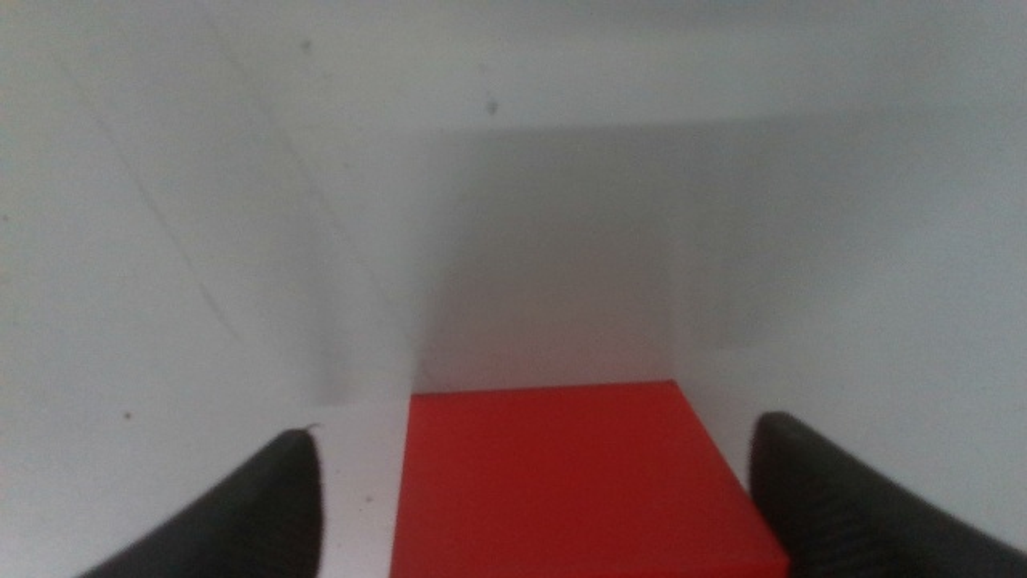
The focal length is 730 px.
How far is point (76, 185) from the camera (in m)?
0.120
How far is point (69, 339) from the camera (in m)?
0.128
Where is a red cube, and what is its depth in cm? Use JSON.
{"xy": [578, 484], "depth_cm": 11.4}
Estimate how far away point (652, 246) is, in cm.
13.5
